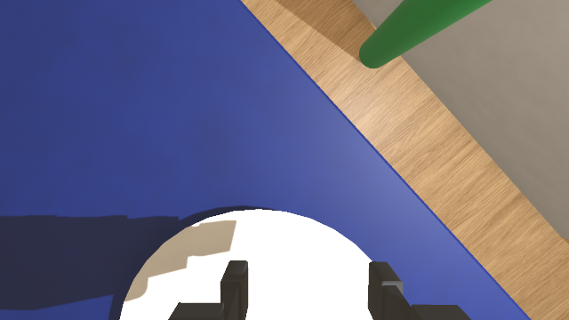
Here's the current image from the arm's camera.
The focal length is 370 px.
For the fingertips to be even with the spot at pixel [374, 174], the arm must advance 0.127 m.
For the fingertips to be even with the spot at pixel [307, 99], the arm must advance 0.126 m.
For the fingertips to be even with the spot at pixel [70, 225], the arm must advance 0.130 m.
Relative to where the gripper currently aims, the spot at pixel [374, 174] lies 0.059 m to the right and 0.033 m up.
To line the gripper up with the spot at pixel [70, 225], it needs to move 0.181 m to the left.
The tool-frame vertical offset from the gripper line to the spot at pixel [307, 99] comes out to 0.090 m up.
